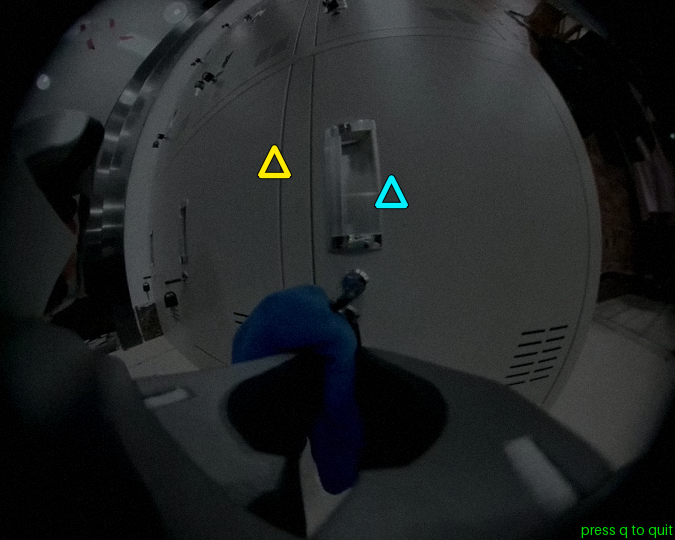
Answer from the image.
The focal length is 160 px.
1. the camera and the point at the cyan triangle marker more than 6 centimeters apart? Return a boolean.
True
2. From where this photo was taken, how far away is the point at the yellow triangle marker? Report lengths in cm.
About 13.0 centimeters
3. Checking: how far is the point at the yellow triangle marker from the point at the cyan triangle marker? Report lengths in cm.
About 11.4 centimeters
